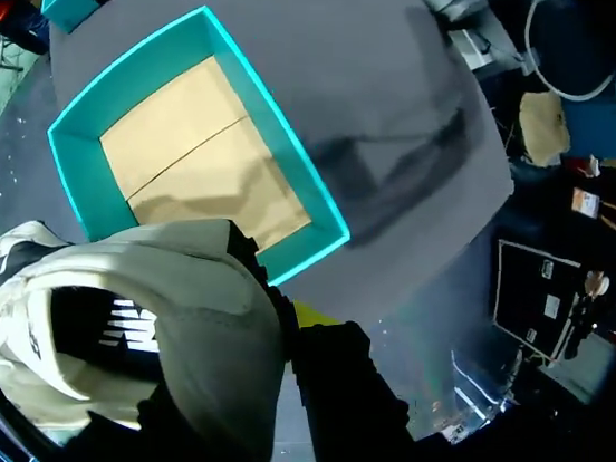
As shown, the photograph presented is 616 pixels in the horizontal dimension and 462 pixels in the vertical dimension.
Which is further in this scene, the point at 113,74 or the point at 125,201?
the point at 125,201

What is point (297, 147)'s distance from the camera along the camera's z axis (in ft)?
0.821

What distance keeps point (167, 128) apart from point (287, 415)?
1.978 meters

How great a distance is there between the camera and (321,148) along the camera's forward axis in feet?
1.298

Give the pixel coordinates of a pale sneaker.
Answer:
(156, 285)

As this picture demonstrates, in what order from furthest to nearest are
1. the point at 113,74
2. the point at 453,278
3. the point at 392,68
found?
the point at 453,278 > the point at 392,68 > the point at 113,74

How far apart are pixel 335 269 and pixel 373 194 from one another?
158mm

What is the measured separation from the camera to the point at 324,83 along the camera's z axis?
372mm

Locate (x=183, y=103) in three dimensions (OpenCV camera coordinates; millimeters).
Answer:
(-208, -218, 320)

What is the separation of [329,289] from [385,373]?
159.6cm

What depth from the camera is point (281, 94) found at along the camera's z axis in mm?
361

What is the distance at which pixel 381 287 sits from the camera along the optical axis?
478mm

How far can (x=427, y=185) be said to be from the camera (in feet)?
1.502

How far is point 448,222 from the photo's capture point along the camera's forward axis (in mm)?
489

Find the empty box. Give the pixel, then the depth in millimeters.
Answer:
(85, 169), 233 millimeters

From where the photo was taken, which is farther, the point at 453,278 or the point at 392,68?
the point at 453,278

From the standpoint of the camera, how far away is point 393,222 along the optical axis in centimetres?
45.4

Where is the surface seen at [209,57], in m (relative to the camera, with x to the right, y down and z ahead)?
(-0.168, -0.310, 0.311)

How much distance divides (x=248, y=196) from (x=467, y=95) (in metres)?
0.612
